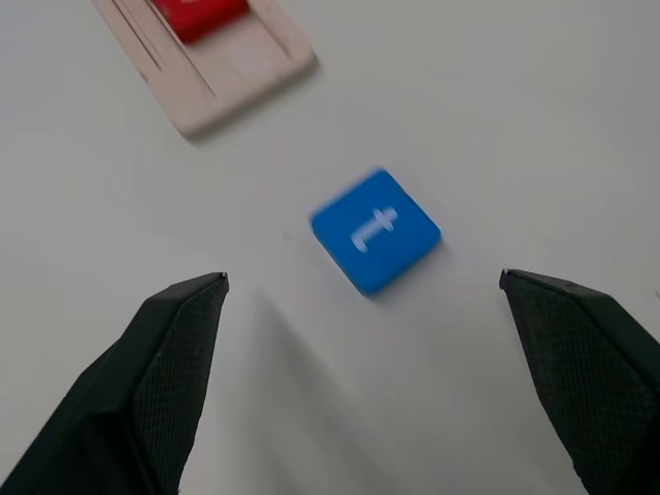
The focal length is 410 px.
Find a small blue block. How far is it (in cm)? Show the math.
Position in the image: (374, 231)
Edges: (336, 260), (412, 200)
Size in pixels = √((412 - 336)² + (260 - 200)²) = 97 px
Actual size ≈ 3.2 cm
Distance from the camera = focal length · actual size / size in pixels = 410 · 3.2 / 97 = 13.5 cm
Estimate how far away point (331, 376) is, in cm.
12.3
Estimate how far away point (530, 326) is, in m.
0.089
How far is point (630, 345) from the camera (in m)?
0.063
